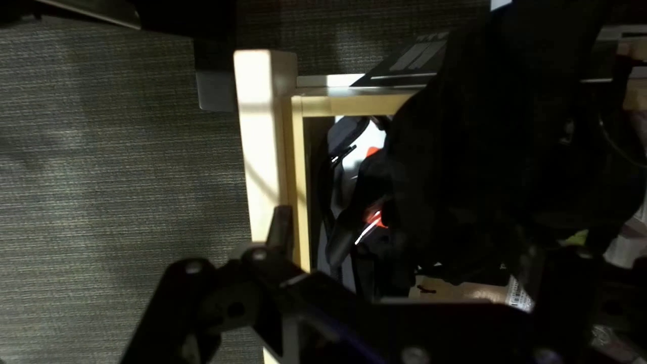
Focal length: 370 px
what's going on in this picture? a dark gripper hangs over a light wooden frame or drawer holding a big black item and some other clutter, with grey textured flooring or fabric on the left.
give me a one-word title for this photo clutter
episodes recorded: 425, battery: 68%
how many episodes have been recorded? 425 episodes have been recorded.
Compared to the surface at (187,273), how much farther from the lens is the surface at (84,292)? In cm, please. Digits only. 92.9
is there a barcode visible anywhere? yes, there's a barcode near the bottom.
